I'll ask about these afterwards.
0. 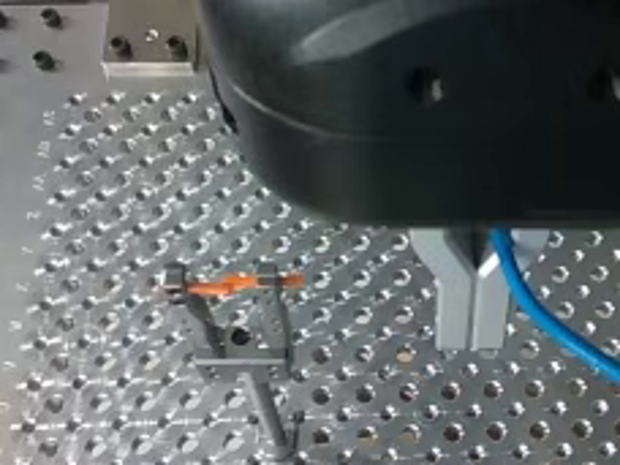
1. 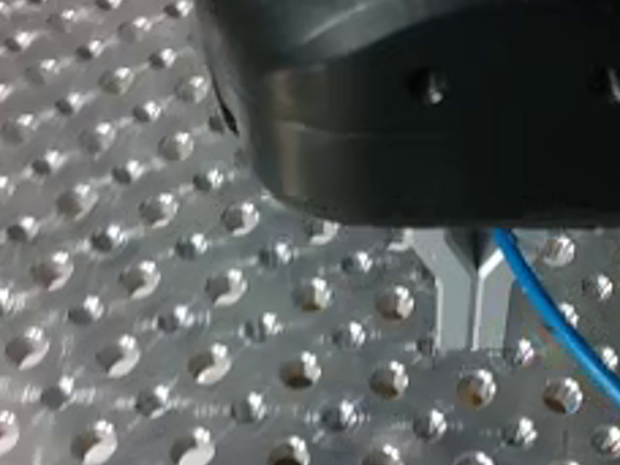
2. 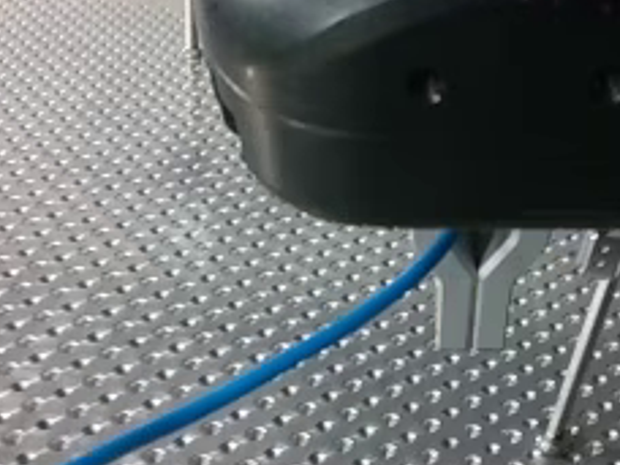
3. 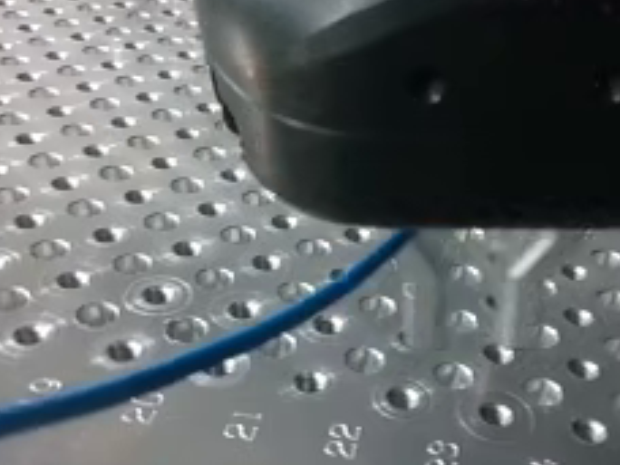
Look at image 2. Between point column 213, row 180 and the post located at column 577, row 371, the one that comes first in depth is the post located at column 577, row 371.
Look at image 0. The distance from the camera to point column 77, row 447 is 37.8 cm.
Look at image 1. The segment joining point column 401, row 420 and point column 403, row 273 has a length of 3.8 cm.
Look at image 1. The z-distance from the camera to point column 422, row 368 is 18.7 cm.
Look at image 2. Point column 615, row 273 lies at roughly 31.8 cm from the camera.
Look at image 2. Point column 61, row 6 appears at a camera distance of 80.3 cm.
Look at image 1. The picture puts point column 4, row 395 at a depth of 18.6 cm.
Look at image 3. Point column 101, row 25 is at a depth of 33.5 cm.
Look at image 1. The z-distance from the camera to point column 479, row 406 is 18.2 cm.
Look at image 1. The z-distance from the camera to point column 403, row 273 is 20.2 cm.
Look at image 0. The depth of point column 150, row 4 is 49.4 cm.
